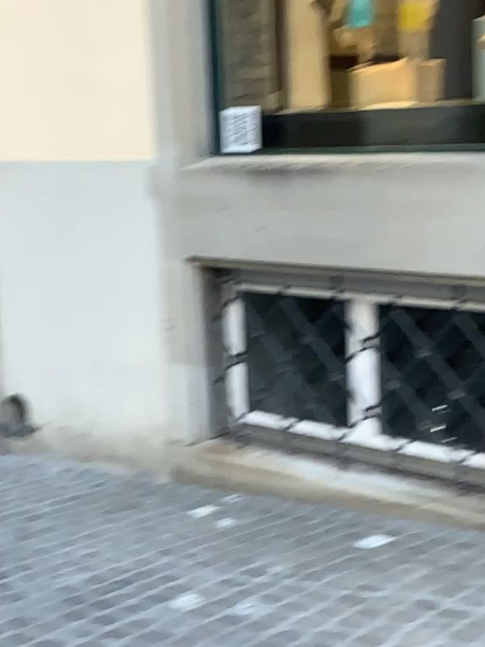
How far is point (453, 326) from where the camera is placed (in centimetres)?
436

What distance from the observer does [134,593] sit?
4091 mm

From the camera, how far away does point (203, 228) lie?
4990mm

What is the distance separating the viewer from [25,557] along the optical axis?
4.55m

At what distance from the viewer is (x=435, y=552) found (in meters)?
4.20
